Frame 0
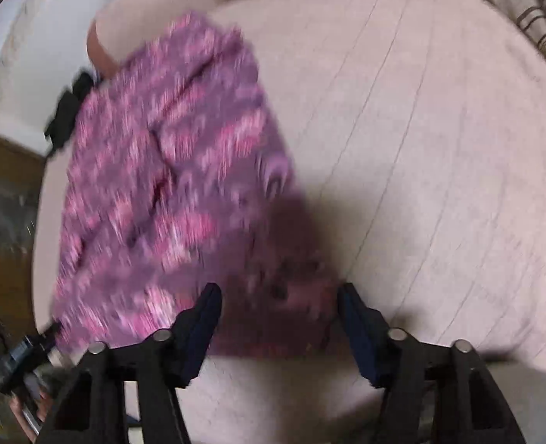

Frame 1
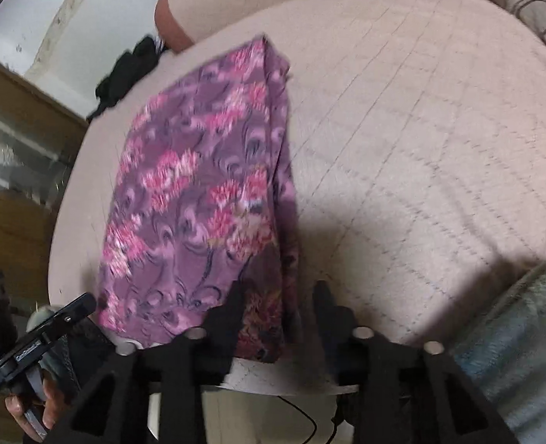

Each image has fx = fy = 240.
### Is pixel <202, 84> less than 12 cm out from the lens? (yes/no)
No.

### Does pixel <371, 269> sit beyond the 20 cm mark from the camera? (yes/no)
No.

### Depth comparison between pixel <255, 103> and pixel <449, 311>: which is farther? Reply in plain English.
Of pixel <255, 103> and pixel <449, 311>, the more distant from the viewpoint is pixel <255, 103>.

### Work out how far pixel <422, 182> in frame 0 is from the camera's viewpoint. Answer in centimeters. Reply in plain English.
Pixel <422, 182> in frame 0 has a depth from the camera of 12.7 cm.

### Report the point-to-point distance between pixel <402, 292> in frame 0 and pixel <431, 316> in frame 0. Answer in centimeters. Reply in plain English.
In the real scene, pixel <402, 292> in frame 0 and pixel <431, 316> in frame 0 are separated by 2.5 cm, point to point.

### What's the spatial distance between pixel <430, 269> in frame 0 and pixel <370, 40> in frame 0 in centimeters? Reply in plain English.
The actual distance between pixel <430, 269> in frame 0 and pixel <370, 40> in frame 0 is close to 21.1 cm.

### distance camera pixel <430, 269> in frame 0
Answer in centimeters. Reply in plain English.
The distance between the lens and pixel <430, 269> in frame 0 is 11.4 cm.

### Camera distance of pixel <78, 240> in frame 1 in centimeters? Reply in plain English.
Pixel <78, 240> in frame 1 appears at a camera distance of 40.6 cm.

